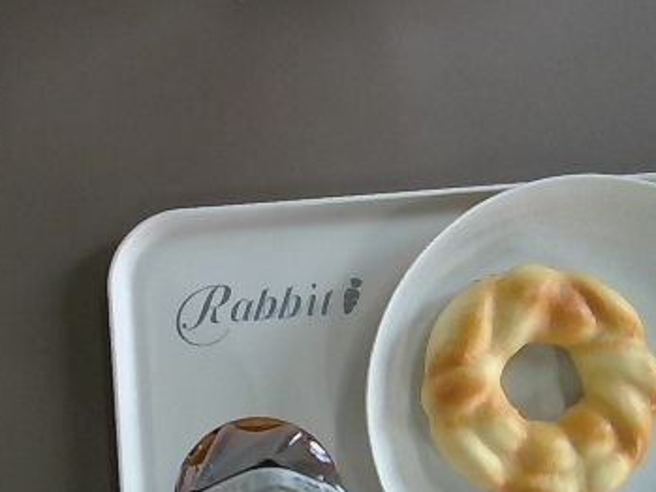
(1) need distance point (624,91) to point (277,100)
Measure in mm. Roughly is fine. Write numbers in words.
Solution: One hundred sixty-five millimetres.
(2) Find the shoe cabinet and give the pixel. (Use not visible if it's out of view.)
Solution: not visible
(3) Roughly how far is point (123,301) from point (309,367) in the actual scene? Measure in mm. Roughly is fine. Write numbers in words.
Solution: Ninety-one millimetres.
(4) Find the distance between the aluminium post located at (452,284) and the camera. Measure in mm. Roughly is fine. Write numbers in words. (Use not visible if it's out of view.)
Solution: not visible
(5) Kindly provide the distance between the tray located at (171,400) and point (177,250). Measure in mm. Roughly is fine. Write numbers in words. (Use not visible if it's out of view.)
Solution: Seventy millimetres.
